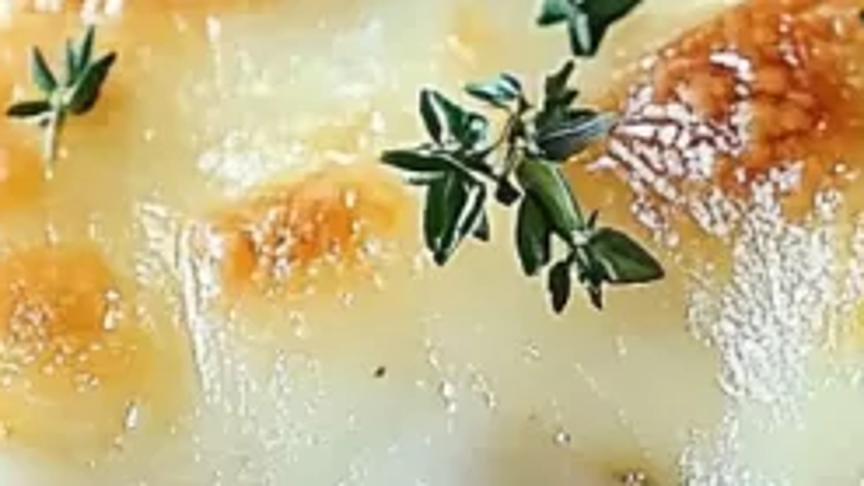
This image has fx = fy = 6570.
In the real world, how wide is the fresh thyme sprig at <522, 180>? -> 1.0 cm
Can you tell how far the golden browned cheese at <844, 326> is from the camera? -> 28.6 cm
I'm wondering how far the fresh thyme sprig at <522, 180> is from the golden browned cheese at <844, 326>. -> 1.6 cm
